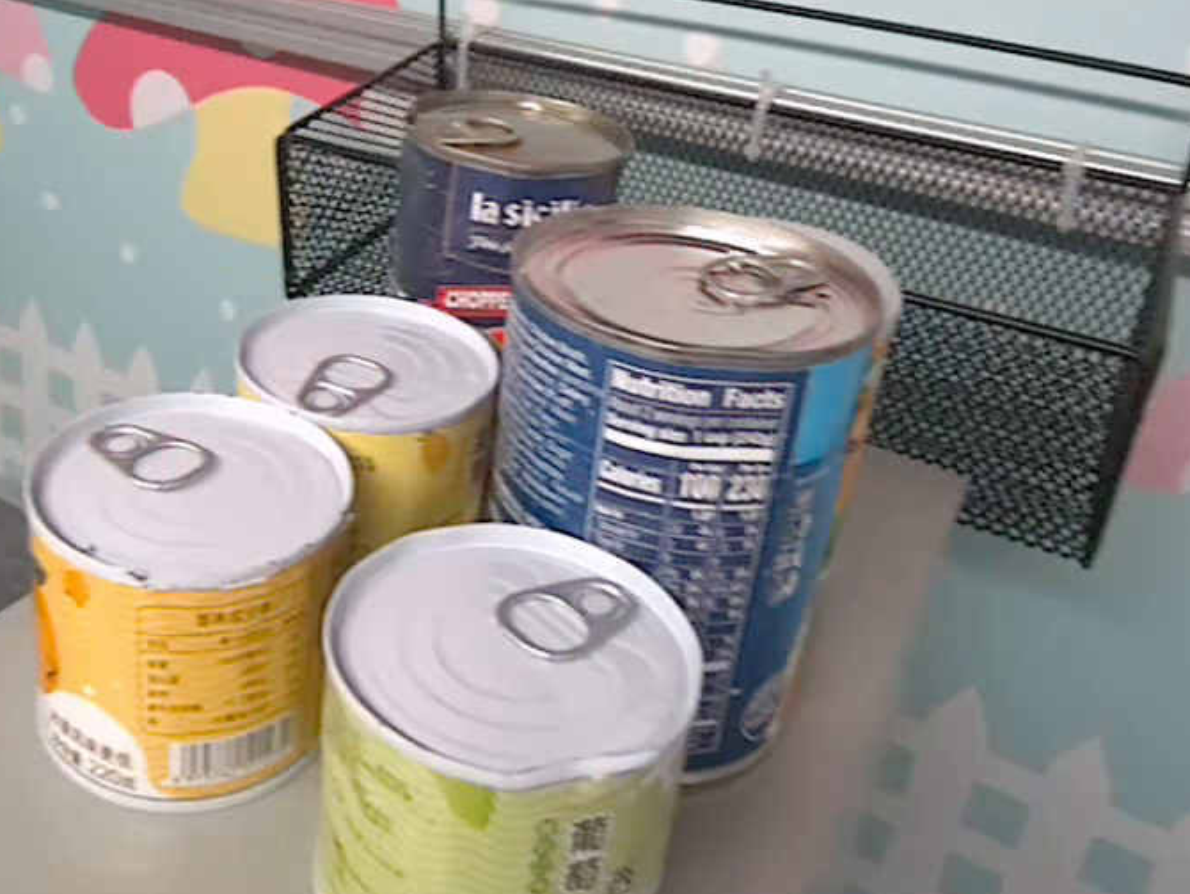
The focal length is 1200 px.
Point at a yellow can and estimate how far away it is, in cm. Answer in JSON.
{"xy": [380, 368], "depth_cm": 33.4}
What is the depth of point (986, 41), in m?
0.50
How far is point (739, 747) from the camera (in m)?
0.29
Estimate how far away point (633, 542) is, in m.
0.26
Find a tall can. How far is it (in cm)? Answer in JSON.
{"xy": [510, 656], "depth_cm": 23.6}
